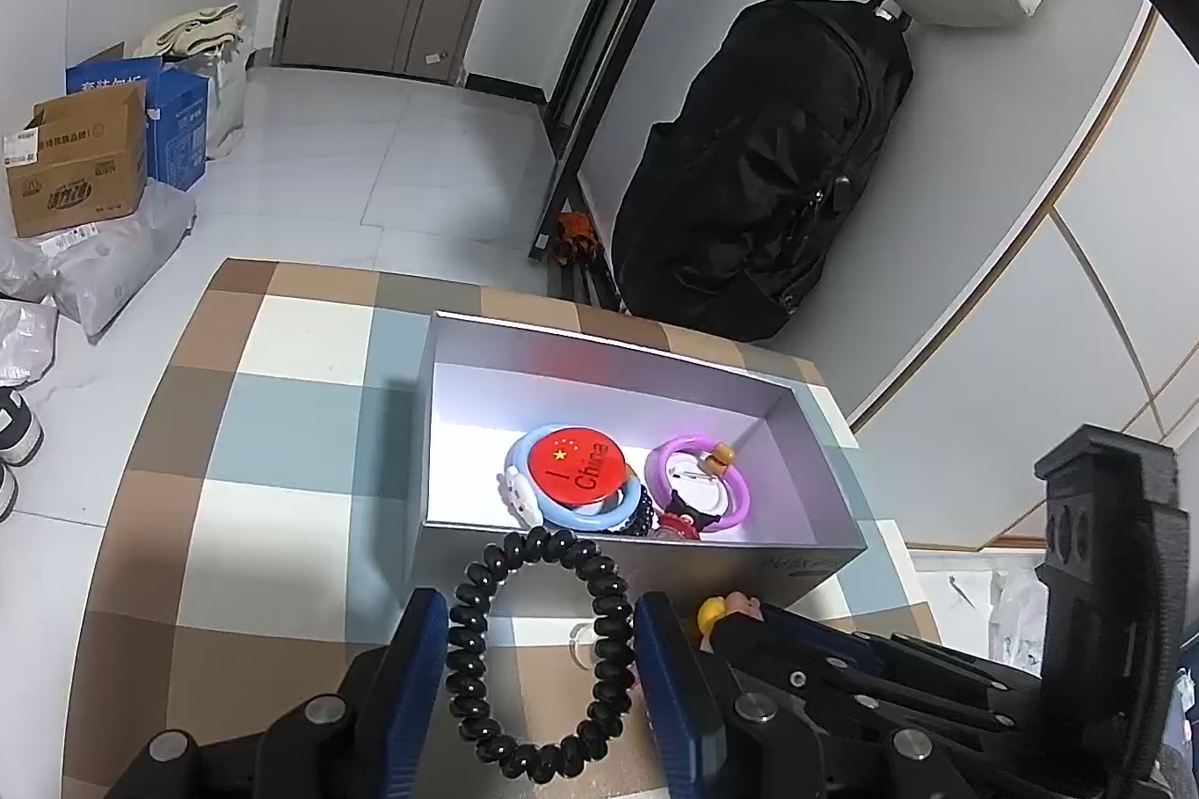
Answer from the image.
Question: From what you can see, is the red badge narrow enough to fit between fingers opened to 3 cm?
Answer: No

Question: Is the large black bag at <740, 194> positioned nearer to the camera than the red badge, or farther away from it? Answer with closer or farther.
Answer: farther

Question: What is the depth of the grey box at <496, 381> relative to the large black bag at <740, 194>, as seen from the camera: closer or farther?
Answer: closer

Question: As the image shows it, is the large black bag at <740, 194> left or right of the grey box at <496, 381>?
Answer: right

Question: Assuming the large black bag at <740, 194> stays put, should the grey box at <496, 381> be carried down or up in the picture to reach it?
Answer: up

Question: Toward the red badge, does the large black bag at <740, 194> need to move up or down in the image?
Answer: down

